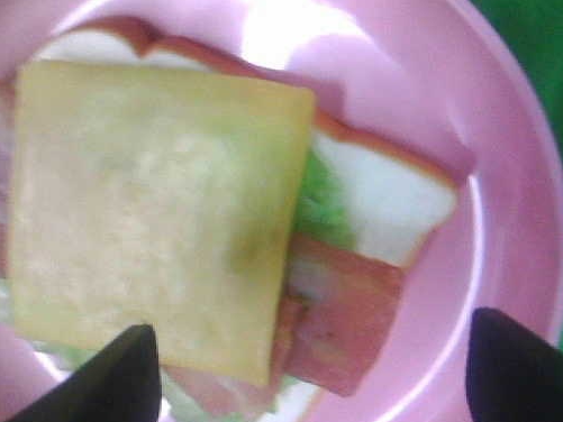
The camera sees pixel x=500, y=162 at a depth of 0.158 m.
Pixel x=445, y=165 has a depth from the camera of 0.171 m.
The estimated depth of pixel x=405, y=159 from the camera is 0.166 m.
